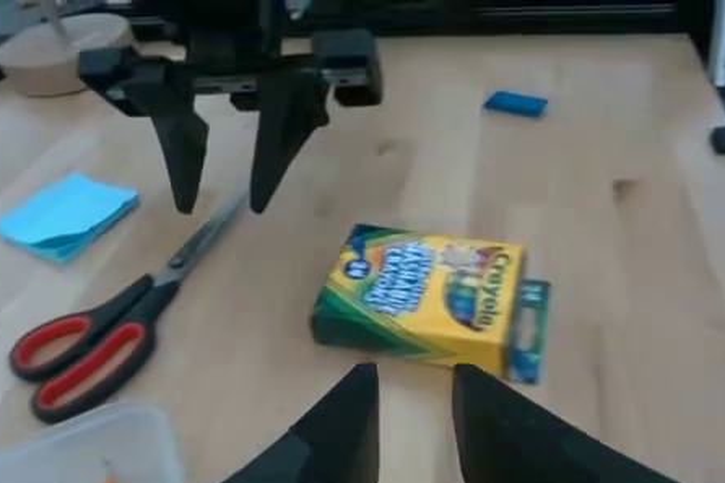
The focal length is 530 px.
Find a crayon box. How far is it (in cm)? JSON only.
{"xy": [425, 293], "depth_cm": 26.9}
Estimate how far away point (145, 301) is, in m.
0.310
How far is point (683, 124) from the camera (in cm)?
39.8
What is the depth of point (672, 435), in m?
0.231
